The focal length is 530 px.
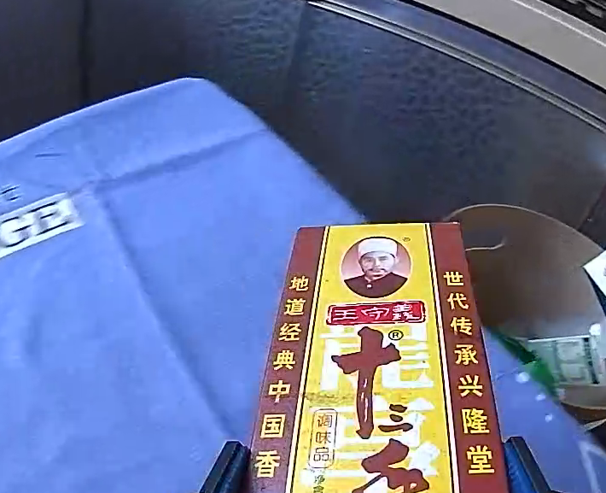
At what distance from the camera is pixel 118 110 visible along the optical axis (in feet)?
1.202

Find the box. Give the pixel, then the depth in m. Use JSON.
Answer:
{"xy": [379, 395], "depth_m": 0.111}

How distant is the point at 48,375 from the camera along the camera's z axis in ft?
0.717

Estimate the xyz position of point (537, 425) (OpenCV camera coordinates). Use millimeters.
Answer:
(116, 87, 231)

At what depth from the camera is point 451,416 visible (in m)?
0.103

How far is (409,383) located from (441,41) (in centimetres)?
48.3

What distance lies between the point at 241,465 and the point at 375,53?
0.531 metres

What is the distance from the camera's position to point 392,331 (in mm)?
125

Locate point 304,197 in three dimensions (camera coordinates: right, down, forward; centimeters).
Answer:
(0.1, -3.0, 32.7)

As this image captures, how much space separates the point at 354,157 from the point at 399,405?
1.799 feet

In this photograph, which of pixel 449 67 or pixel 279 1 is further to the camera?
pixel 279 1

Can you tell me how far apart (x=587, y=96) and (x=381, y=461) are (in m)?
0.489

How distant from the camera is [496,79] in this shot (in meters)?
0.501

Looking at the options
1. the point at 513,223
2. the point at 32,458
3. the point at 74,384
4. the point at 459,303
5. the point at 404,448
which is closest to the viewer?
the point at 404,448

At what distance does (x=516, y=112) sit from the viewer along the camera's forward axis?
507 mm

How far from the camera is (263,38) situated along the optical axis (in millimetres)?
614

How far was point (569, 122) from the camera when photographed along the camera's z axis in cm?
48.1

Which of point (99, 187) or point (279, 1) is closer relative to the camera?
point (99, 187)
